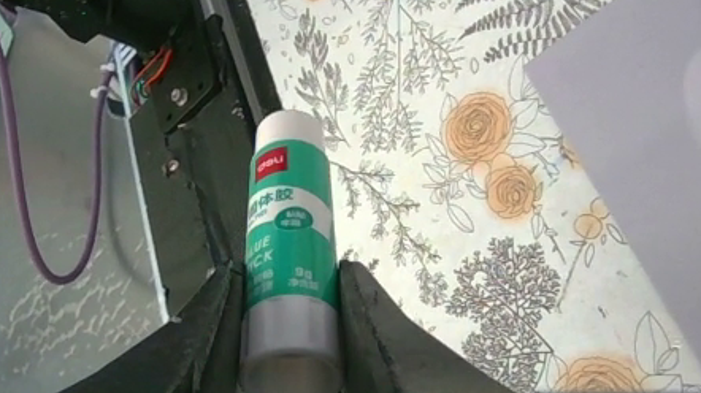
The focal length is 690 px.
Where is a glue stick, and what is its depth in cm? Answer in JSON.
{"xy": [292, 355], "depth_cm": 11.9}
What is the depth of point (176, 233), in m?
0.515
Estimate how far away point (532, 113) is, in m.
0.343
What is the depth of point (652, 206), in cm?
29.5
